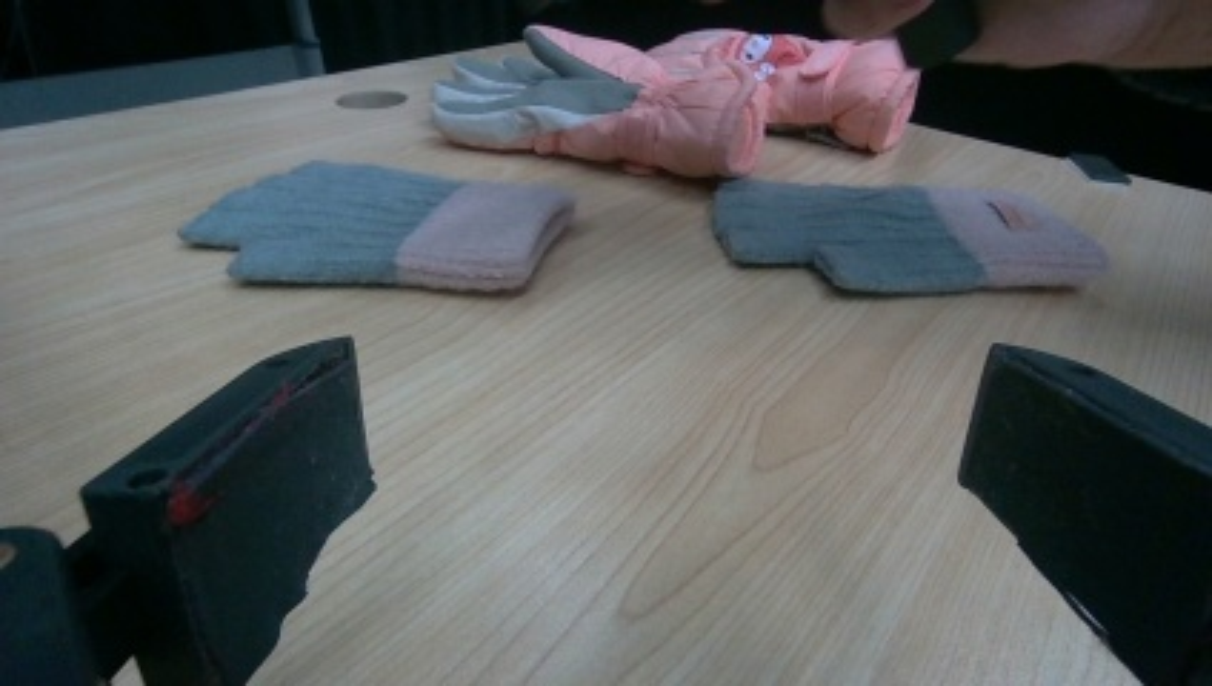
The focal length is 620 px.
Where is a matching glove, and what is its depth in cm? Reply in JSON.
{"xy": [901, 238], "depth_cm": 27.3}
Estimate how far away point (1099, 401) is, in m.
0.070
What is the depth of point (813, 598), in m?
0.142
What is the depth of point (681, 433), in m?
0.185
